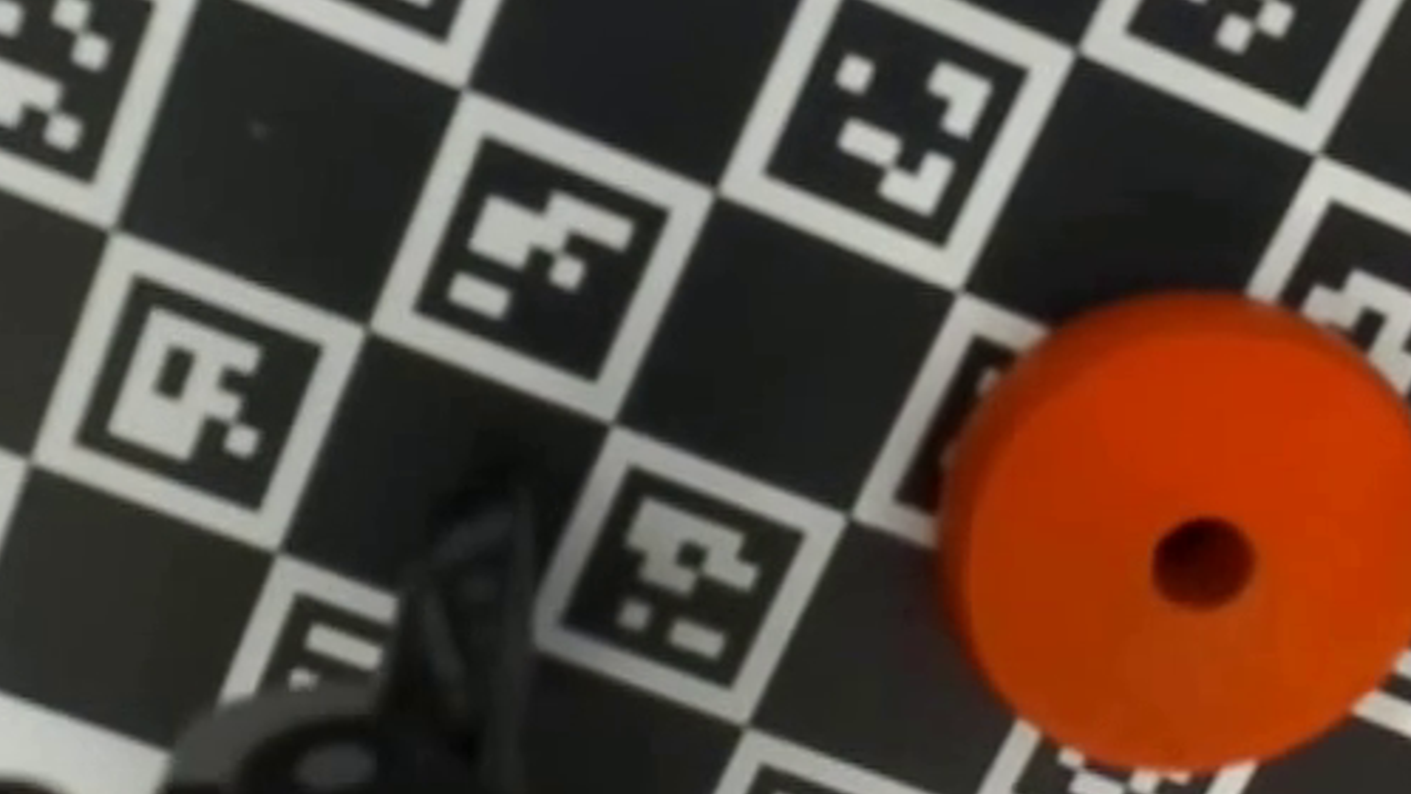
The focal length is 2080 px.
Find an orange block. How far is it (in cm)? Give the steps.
Pixel: (1194, 463)
Opposite edges: (1180, 291), (1202, 776)
Size in the image = sqrt((1202 - 1180)**2 + (776 - 291)**2) = 485 px
True size ~ 3.8 cm
Depth = focal length * true size / size in the image = 2080 * 3.8 / 485 = 16.3 cm
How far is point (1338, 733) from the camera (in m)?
0.169
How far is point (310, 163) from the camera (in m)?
0.152
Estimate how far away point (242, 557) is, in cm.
16.2
